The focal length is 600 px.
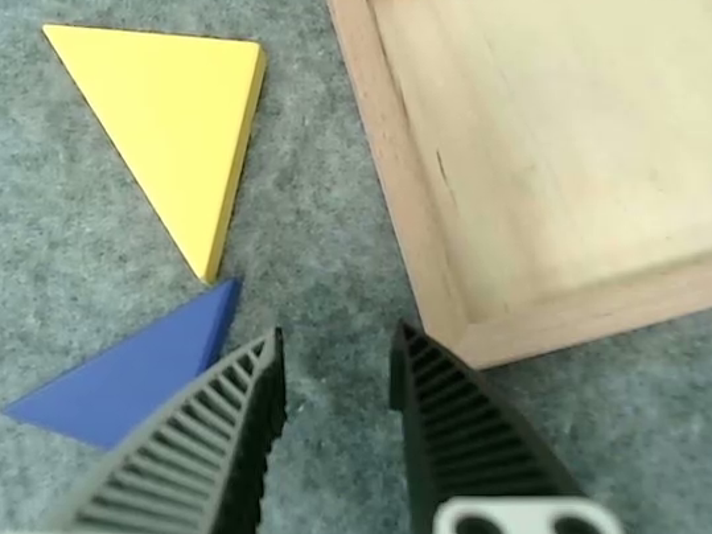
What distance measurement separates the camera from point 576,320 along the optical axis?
0.138 metres

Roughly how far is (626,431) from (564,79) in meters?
0.084

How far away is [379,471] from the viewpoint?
138 mm

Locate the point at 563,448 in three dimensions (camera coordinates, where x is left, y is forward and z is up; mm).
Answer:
(-46, 135, -41)

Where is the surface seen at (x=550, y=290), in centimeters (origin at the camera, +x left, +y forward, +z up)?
(-4.5, 14.1, -0.5)

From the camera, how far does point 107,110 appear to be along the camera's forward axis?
0.155 meters

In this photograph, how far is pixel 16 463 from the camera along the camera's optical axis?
147 millimetres

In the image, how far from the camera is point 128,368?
137mm

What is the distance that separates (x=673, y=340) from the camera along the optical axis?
13.6cm

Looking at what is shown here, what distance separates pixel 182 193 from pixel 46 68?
6.1cm

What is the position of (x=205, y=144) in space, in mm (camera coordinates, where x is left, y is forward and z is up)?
(38, 150, 31)

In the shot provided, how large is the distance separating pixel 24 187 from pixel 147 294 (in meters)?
0.048

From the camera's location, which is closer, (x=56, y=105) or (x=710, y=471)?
(x=710, y=471)

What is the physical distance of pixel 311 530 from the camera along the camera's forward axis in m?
0.137

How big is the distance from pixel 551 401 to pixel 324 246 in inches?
2.53

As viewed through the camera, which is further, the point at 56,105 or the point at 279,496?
the point at 56,105

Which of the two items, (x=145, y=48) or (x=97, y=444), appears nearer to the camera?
(x=97, y=444)

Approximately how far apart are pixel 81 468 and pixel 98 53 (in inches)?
4.23

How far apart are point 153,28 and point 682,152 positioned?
14.0 centimetres

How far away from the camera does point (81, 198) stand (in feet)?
0.519

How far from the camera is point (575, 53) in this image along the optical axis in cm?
14.9
